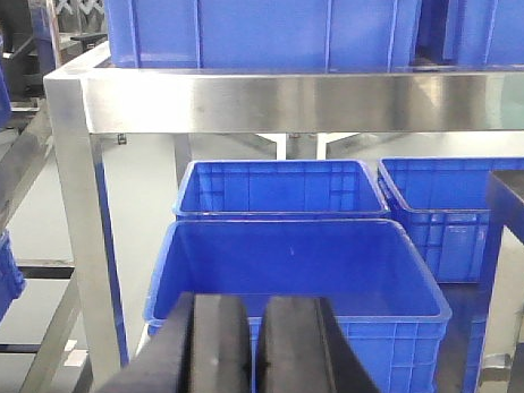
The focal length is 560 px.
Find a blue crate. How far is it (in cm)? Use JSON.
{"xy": [251, 189], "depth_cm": 134.9}
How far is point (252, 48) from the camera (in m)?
0.58
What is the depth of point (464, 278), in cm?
113.1
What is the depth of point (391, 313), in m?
0.98
